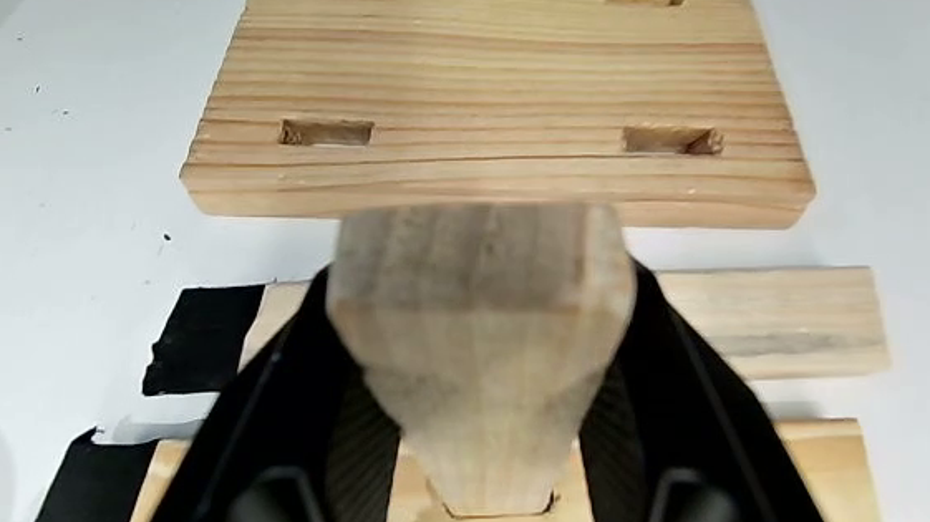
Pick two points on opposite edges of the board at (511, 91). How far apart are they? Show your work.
Physical span ≈ 22.8 cm
Edges: (216, 84), (783, 98)
Span in pixels = √((783 - 216)² + (98 - 84)²) = 567 px
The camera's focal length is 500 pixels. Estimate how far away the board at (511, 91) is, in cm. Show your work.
Depth = focal length · physical span / span in pixels = 500 · 22.8 / 567 = 20.1 cm
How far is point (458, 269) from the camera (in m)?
0.060
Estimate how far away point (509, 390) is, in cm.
7.0
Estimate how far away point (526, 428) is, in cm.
7.7
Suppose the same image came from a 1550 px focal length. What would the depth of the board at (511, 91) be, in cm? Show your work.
Depth = focal length · physical span / span in pixels = 1550 · 22.8 / 567 = 62.3 cm
